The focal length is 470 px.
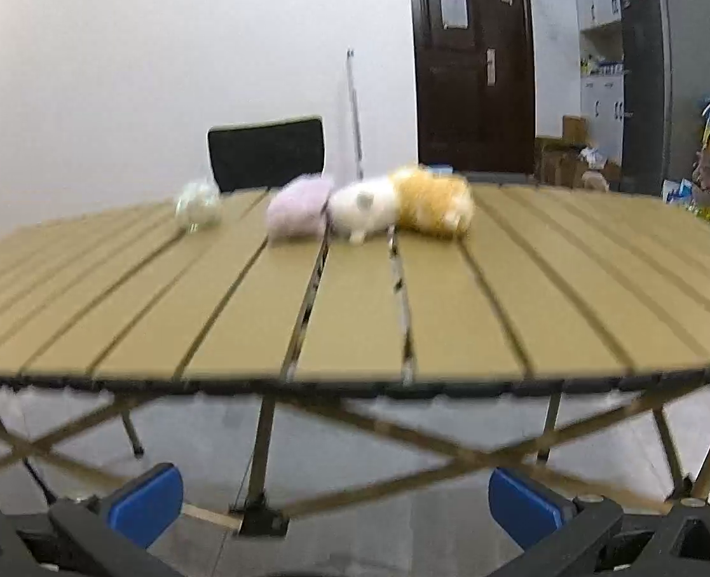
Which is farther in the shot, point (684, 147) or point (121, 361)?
point (684, 147)

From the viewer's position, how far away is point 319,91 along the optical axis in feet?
5.796

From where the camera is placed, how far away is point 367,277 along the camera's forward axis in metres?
0.348

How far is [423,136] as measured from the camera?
3984 millimetres

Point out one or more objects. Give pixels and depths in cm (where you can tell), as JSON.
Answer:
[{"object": "tan slatted folding table", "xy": [559, 312], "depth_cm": 28.1}, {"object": "crumpled clear plastic wad", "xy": [197, 205]}]

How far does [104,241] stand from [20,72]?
2.032 meters

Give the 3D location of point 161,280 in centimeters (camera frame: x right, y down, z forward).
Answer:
(-16.3, -1.0, 37.8)

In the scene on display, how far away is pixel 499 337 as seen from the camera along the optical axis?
25.6 centimetres

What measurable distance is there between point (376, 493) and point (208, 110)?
1.833 metres

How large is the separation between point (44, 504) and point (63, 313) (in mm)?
687

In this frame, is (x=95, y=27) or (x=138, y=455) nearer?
(x=138, y=455)

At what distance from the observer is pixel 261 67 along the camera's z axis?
173.6 centimetres

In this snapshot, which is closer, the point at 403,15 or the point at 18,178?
the point at 403,15

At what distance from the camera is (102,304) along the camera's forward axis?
0.338m

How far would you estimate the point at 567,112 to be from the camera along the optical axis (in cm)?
379.0

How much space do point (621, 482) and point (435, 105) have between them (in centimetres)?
371.0

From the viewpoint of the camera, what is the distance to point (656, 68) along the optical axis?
209.1 cm

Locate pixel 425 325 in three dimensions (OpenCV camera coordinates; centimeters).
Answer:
(4.1, 2.1, 27.1)
